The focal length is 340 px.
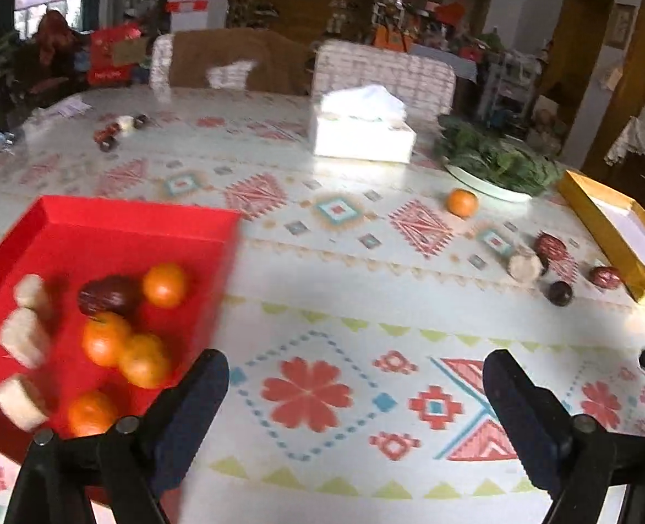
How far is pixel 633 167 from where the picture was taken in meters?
1.137

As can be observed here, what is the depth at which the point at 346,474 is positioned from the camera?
0.527 feet

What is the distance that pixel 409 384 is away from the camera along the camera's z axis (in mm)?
208

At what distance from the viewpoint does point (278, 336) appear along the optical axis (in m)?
0.227

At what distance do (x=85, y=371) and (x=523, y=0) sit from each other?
17.265 feet

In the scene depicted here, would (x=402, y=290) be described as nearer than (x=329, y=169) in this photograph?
Yes

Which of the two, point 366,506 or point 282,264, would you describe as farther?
point 282,264

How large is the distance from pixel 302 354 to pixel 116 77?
2.800m

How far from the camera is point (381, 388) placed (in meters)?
0.205

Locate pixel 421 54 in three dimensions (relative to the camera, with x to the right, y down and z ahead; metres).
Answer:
(0.772, -1.712, 2.316)

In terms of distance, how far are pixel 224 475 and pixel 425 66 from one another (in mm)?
998

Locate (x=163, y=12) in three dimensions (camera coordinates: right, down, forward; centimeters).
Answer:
(-130.1, -190.2, 188.4)

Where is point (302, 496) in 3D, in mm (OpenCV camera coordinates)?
(-14, 124, 149)

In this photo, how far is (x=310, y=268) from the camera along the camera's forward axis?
11.04 inches

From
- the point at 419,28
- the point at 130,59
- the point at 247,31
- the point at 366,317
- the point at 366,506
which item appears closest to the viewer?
the point at 366,506

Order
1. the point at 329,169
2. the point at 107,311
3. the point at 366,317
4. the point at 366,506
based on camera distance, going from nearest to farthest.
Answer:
the point at 366,506, the point at 107,311, the point at 366,317, the point at 329,169

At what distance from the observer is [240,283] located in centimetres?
25.9

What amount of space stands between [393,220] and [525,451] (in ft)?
0.973

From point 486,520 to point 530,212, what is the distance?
41.8 cm

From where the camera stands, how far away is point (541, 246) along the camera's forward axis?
0.330 metres

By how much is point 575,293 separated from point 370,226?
244 mm

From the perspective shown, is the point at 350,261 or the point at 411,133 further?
the point at 411,133

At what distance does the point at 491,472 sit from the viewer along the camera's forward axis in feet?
0.526
